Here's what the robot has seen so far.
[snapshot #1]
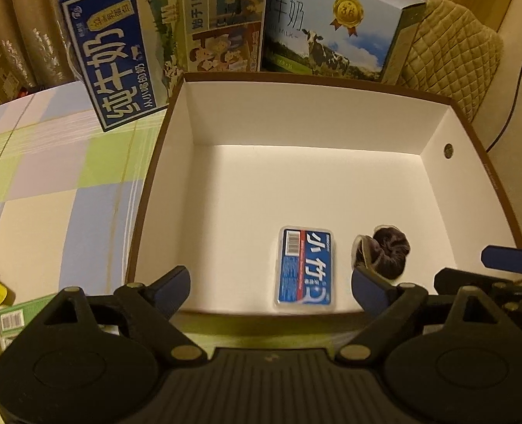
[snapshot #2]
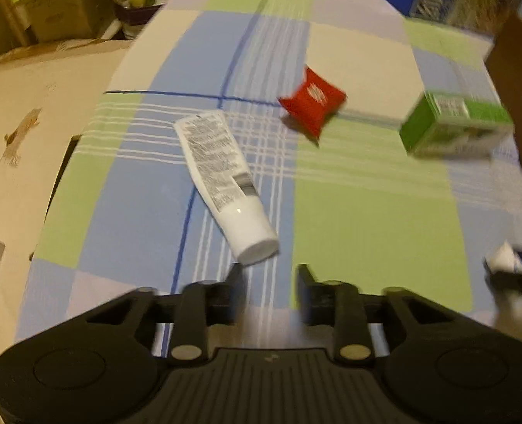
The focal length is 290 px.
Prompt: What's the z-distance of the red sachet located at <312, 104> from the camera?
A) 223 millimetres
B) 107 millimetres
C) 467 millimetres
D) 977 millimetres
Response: A

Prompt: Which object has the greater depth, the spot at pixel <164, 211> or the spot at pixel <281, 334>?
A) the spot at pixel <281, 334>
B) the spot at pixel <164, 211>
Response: B

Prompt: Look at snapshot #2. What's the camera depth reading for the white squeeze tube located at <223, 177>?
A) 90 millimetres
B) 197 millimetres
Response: B

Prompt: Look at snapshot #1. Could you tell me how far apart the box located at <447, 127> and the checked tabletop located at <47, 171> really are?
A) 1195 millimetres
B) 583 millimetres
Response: B

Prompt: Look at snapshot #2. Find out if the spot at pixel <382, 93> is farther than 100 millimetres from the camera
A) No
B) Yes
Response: B

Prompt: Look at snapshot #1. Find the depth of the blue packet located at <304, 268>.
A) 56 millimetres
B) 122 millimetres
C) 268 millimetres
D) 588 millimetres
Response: C

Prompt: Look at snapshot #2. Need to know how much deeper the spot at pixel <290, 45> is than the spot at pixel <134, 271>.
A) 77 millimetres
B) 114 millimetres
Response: B

